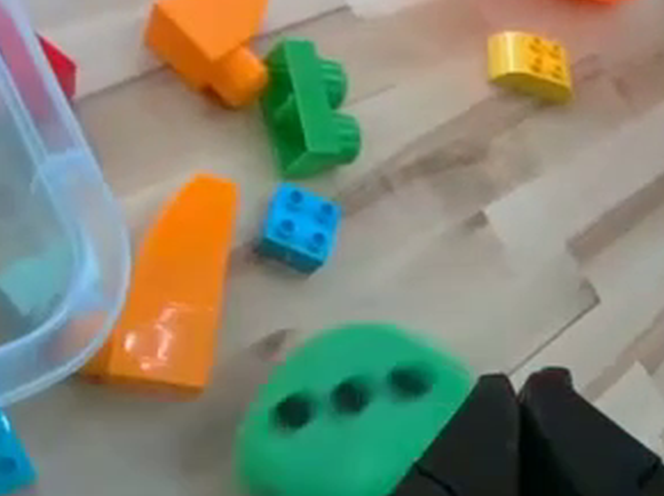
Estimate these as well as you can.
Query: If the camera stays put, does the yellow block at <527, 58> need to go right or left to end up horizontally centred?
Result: Left.
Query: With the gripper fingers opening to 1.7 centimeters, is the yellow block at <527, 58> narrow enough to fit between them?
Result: No.
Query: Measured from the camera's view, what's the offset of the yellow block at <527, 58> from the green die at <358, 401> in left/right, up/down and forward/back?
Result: 8.7 centimeters right, 18.5 centimeters up, 19.8 centimeters forward.
